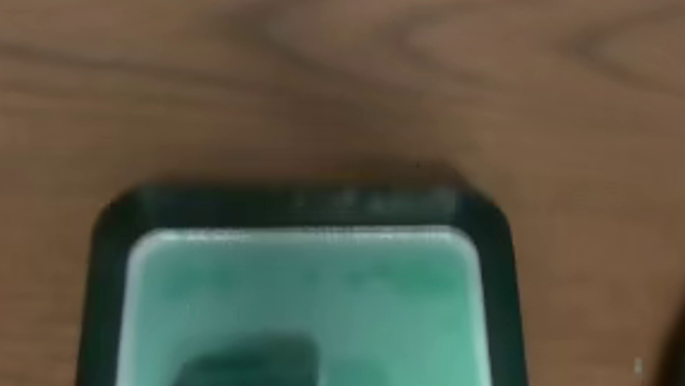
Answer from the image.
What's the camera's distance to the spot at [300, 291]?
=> It's about 0.375 m away.
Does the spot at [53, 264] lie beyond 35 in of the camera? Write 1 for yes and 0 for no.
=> 0
